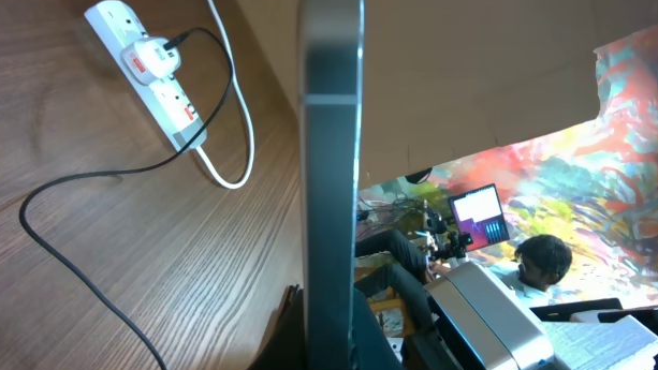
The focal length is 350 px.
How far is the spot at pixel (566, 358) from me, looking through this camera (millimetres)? Roughly 107 millimetres.
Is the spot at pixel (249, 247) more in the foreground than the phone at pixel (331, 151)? no
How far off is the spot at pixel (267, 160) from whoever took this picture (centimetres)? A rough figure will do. Roughly 70 centimetres from the viewpoint.
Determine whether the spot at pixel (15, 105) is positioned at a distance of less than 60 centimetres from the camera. yes
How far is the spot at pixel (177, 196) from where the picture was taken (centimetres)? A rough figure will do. Looks like 47 centimetres.
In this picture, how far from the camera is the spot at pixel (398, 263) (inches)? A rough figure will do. Maybe 70 inches.
